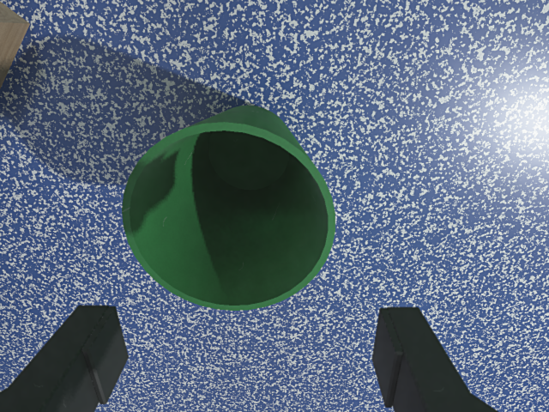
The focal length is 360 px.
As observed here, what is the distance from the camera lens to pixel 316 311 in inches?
11.82

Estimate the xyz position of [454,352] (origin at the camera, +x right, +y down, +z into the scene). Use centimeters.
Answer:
(16.1, 13.1, 31.9)

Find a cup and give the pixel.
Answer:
(230, 212)

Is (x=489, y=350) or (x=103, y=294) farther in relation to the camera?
(x=489, y=350)

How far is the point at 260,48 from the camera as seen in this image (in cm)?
21.3

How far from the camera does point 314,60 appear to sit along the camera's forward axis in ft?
0.71

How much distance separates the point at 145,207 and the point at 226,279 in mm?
52

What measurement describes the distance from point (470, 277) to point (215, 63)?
0.25m

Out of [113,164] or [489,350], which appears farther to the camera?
[489,350]

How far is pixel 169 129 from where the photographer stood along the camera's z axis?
0.23 metres

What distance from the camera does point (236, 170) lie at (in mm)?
242

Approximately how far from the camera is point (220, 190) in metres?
0.23

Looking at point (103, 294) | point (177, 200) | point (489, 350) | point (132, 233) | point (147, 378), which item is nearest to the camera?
point (132, 233)

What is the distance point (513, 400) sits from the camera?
1.134 feet

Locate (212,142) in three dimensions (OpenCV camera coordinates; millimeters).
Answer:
(-41, -42, 234)

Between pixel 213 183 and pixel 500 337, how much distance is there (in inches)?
11.08

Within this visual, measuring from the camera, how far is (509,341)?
1.024 feet

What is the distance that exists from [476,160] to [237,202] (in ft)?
0.54
